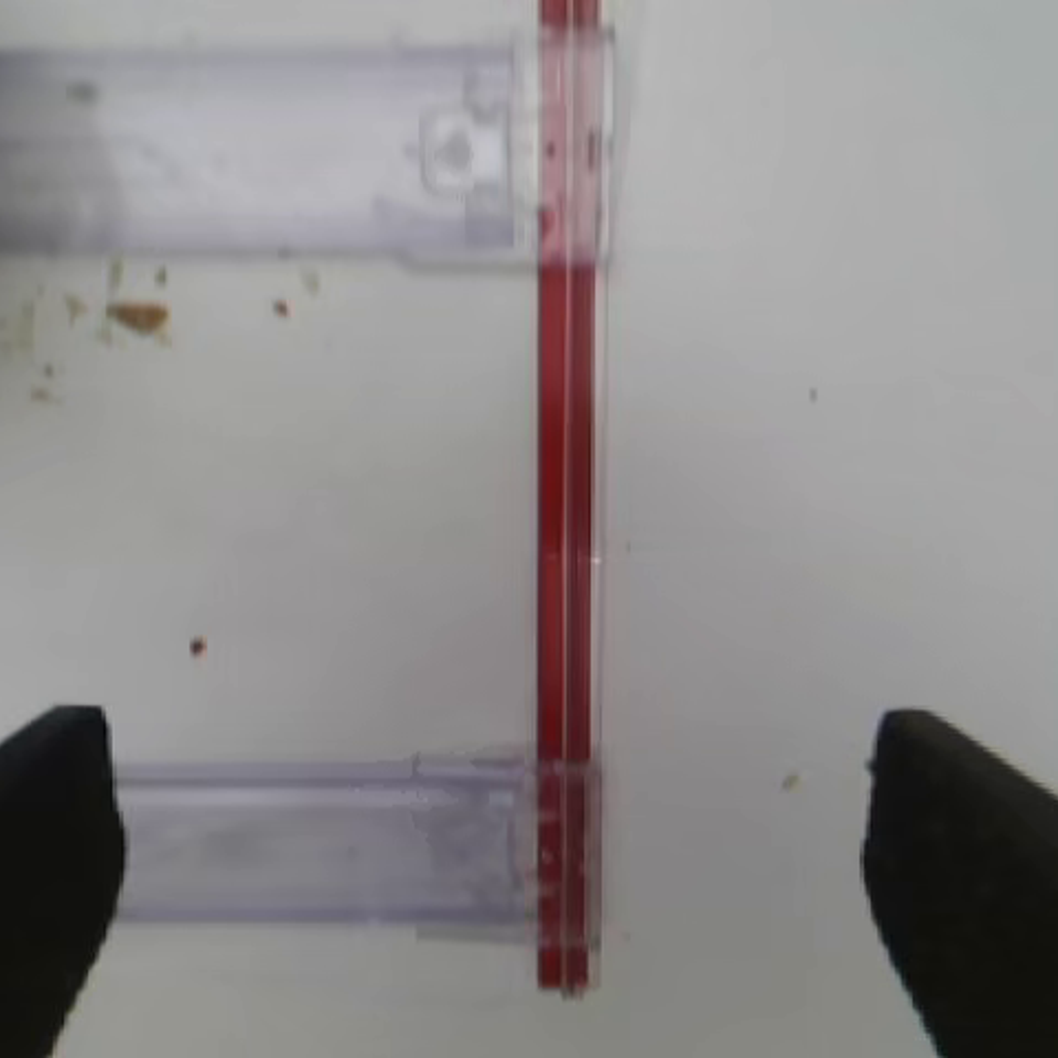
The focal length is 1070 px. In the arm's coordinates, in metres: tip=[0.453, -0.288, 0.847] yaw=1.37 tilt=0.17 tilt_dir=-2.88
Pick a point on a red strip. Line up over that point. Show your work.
Red strip: pixel (567, 439)
Spot straight below the gripper: (525, 570)
Offset right in the image ≈ 0.007 m
Offset up in the image ≈ 0.025 m
Image right, in the arm's axes = (cos(yaw), sin(yaw)) = (cos(1.37), sin(1.37)) = (0.199, 0.980)
Image up, in the arm's axes = (-sin(yaw), cos(yaw)) = (-0.980, 0.199)
Move = offset right × image right + offset up × image up = 0.007 × (0.199, 0.980) + 0.025 × (-0.980, 0.199) = (-0.023, 0.012) m
Goal = tip + move = (0.453, -0.288) + (-0.023, 0.012) = (0.430, -0.276) m
Distance to move = √((-0.023)² + 0.012²) = 0.026 m
Lined up before the move (within 0.02 m)? 0.026 ≥ 0.02, so no
